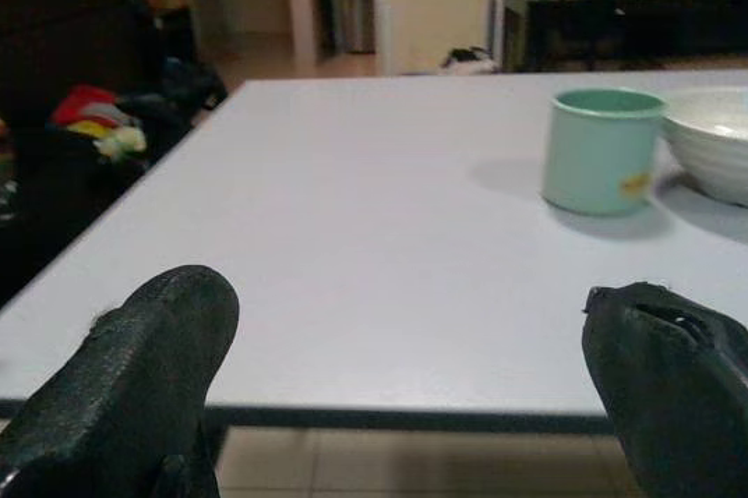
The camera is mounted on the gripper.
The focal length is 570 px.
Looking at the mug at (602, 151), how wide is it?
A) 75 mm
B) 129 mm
A)
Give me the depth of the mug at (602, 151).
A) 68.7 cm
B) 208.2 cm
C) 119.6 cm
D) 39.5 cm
D)
